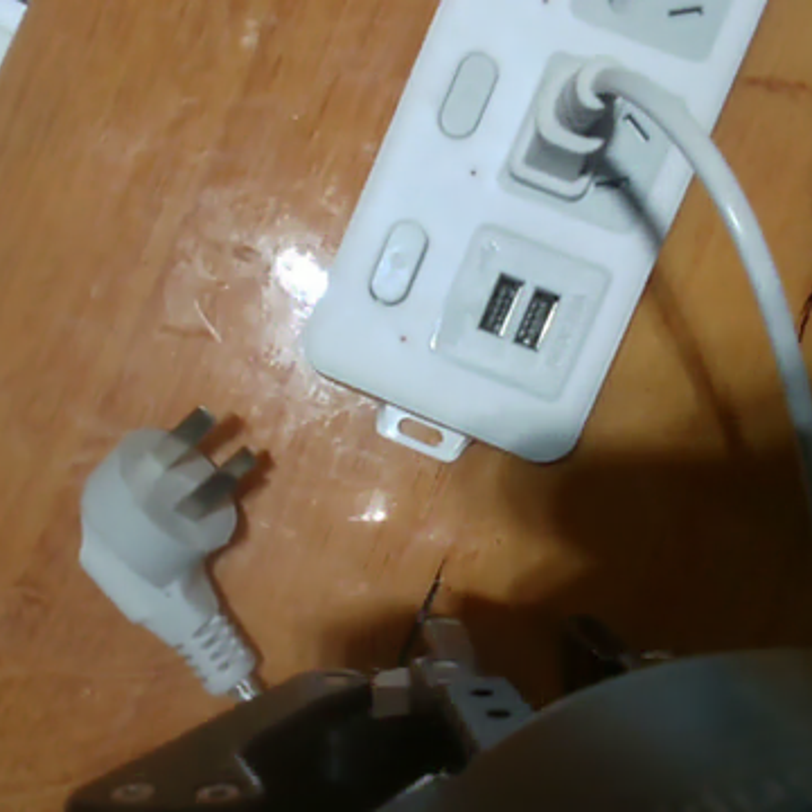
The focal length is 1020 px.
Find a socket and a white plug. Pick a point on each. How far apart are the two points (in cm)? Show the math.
Socket: at (513, 278), depth: about 23.8 cm
White plug: at (156, 508), depth: about 24.4 cm
Gap in the image plane: about 10.0 cm
Depth gap = 24.4 - 23.8 = 0.6 cm
Straight-line distance = sqrt(gap in the image plane^2 + depth gap^2) = sqrt(10.0^2 + 0.6^2) = 10.0 cm
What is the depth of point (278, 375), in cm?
27.4
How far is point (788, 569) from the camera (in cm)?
26.3
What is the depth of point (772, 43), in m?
0.262
